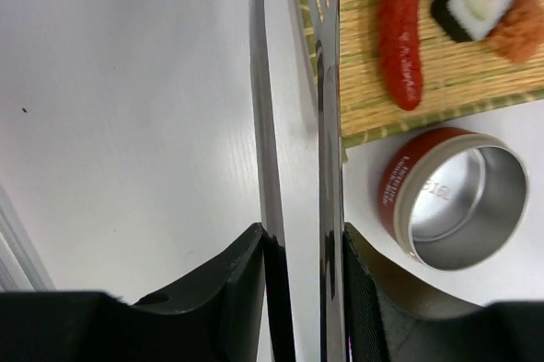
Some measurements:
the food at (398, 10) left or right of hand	right
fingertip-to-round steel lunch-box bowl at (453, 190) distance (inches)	9.0
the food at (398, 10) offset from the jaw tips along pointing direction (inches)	6.1
